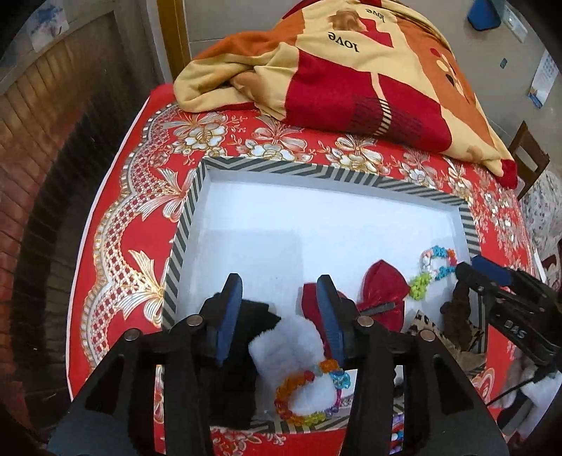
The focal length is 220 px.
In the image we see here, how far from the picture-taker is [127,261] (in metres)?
0.177

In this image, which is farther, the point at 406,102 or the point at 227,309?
the point at 406,102

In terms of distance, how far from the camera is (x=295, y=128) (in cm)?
26.2

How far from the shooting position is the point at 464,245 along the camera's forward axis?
0.670 ft

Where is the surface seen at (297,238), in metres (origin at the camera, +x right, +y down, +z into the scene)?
(0.018, 0.008, 0.200)

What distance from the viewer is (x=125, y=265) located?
0.576 ft

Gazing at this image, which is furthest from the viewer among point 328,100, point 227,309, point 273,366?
point 328,100

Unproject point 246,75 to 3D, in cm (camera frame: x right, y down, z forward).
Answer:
(-4.5, -21.7, 24.6)

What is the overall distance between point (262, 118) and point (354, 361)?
285mm

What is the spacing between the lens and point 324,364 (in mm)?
125

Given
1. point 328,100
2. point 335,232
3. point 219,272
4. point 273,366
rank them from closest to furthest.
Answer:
point 273,366 < point 219,272 < point 335,232 < point 328,100

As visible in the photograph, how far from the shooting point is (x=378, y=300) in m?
0.168

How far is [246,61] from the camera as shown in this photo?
23.7 centimetres

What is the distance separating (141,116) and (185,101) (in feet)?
0.297

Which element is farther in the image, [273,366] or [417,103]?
[417,103]

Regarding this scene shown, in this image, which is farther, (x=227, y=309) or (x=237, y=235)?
(x=237, y=235)

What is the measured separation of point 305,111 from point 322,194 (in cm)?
11.3

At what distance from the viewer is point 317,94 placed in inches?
9.32

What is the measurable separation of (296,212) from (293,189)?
0.027 metres

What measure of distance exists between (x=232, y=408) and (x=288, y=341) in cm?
6.4

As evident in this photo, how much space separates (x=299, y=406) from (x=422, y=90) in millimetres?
443

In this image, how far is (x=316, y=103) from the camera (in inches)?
9.26

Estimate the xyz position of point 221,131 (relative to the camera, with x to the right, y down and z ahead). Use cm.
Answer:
(-7.2, -12.7, 25.1)
